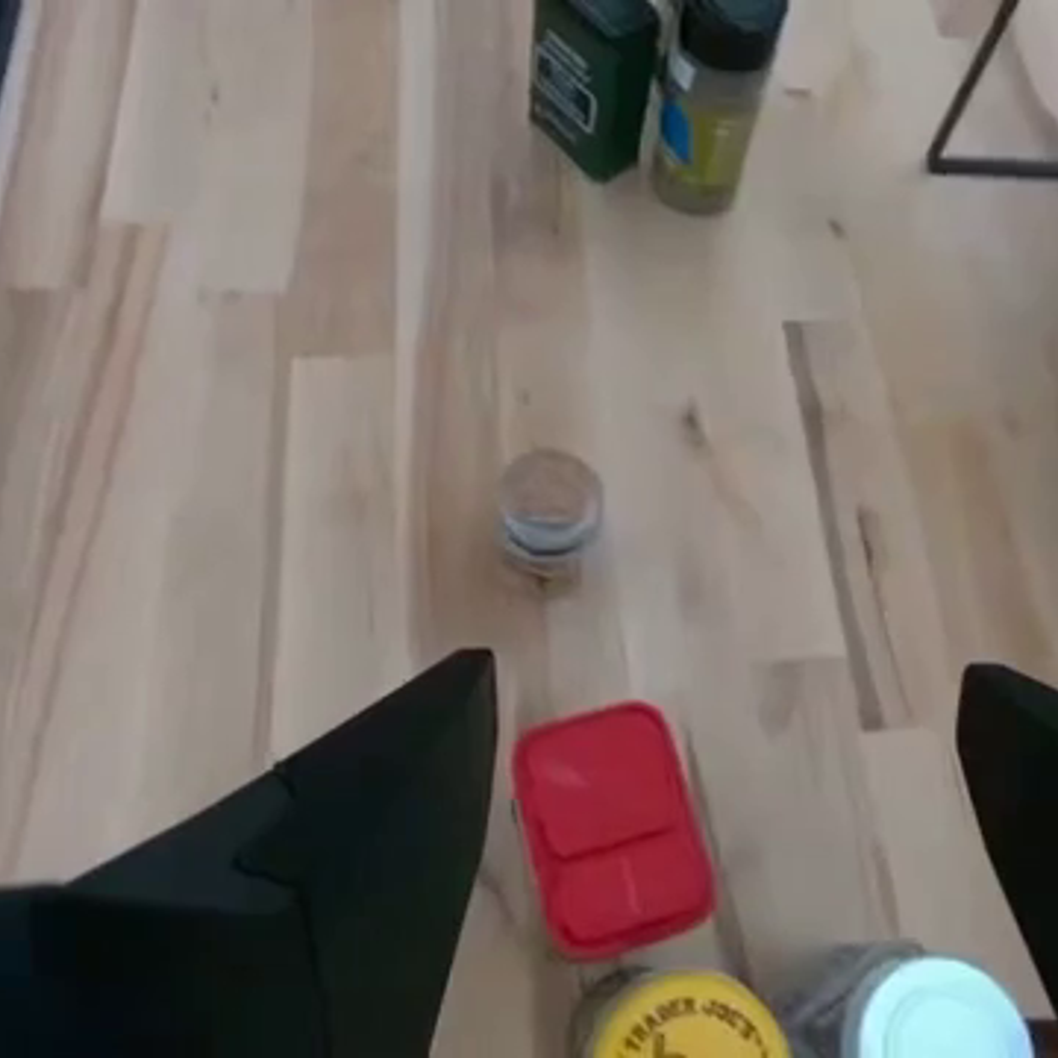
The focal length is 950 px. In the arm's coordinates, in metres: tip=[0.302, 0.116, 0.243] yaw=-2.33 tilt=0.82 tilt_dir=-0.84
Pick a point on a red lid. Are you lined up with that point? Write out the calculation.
Red lid: at (603, 806)
Where the gripper would land if lowered vertically: (628, 872)
Offset right in the image: about -0.007 m
Offset up in the image: about 0.018 m
Image right, in the arm's axes = (cos(yaw), sin(yaw)) = (cos(-2.33), sin(-2.33)) = (-0.688, -0.725)
Image up, in the arm's axes = (-sin(yaw), cos(yaw)) = (0.725, -0.688)
Move = offset right * image right + offset up * image up = -0.007 * (-0.688, -0.725) + 0.018 * (0.725, -0.688) = (0.018, -0.007) m
Goal = tip + move = (0.302, 0.116) + (0.018, -0.007) = (0.320, 0.109) m
Distance to move = sqrt(0.018^2 + (-0.007)^2) = 0.019 m
Lined up (within 0.02 m)? 0.019 < 0.02, so yes
